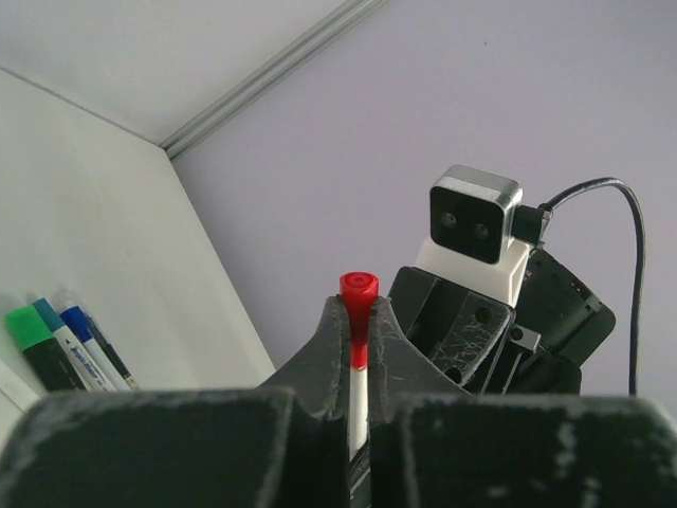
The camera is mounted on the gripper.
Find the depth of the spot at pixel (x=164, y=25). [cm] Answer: Somewhere near 64.1 cm.
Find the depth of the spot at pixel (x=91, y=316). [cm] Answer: Maybe 44.5 cm.
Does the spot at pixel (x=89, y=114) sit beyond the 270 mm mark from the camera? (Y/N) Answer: Y
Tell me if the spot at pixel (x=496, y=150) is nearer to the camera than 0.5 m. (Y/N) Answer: N
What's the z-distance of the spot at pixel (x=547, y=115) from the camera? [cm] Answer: The depth is 69.4 cm.
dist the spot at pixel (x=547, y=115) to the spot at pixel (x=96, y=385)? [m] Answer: ~0.695 m
